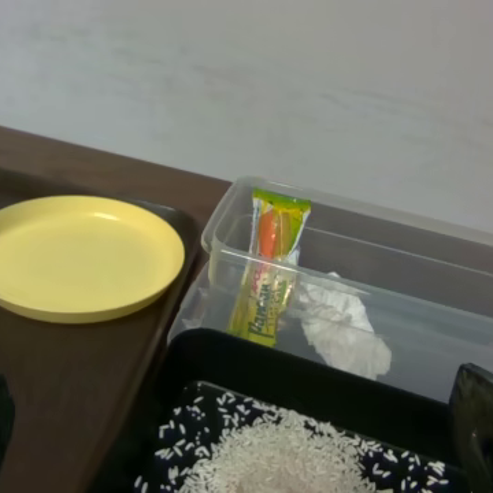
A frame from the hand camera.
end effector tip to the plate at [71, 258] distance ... 34 centimeters.
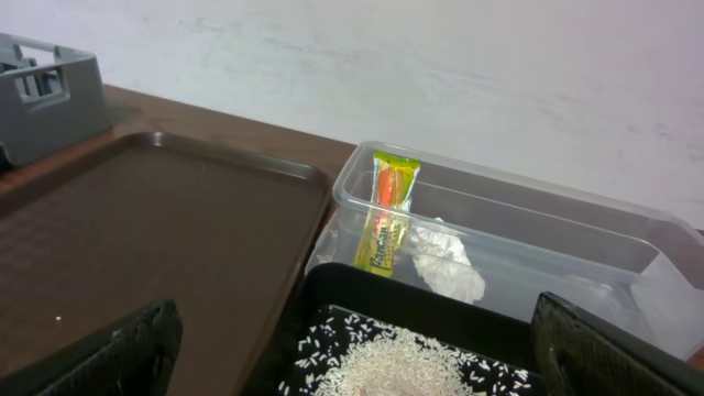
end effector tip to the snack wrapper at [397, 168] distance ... 27 centimeters.
